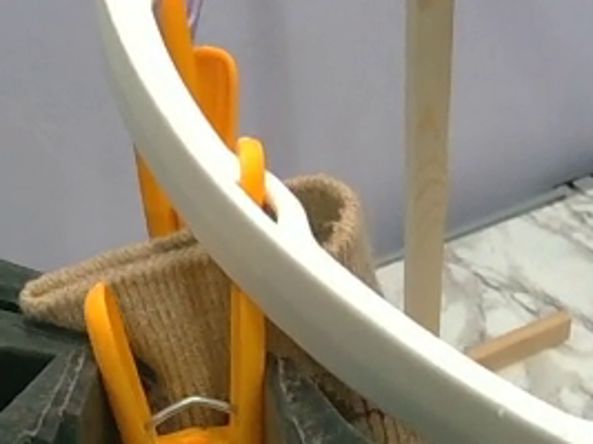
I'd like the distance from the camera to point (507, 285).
about 781 mm
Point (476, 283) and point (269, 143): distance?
about 222 mm
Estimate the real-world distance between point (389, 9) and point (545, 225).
about 262 mm
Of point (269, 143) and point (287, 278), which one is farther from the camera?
point (269, 143)
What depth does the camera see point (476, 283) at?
about 787 mm
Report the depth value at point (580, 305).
about 753 mm
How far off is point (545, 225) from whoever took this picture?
about 842 mm
